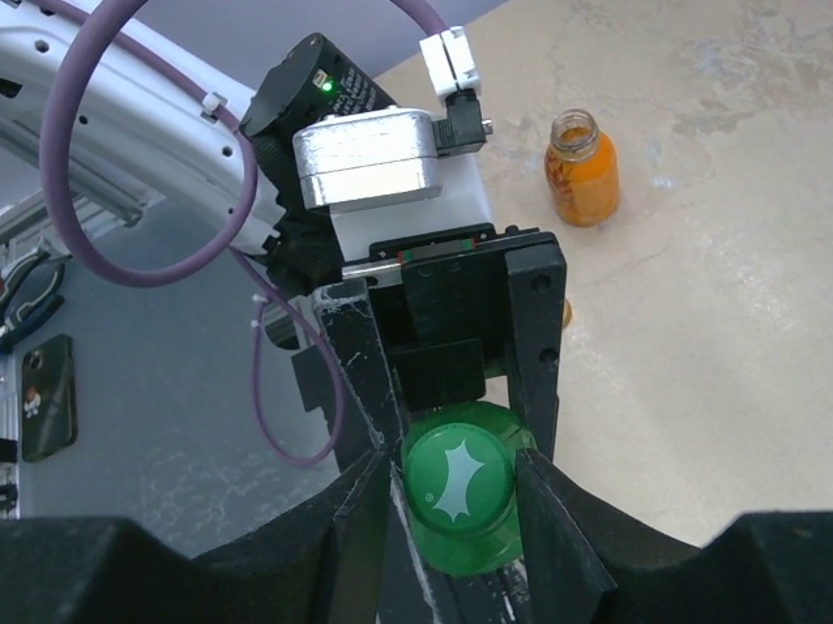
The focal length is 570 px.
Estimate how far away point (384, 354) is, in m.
0.22
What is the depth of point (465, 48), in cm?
17.5
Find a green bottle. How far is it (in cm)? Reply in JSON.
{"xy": [468, 437], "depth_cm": 14.7}
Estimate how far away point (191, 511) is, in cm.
57.8
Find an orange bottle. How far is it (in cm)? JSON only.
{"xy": [582, 172], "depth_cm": 47.8}
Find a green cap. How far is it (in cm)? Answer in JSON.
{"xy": [460, 475], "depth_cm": 14.5}
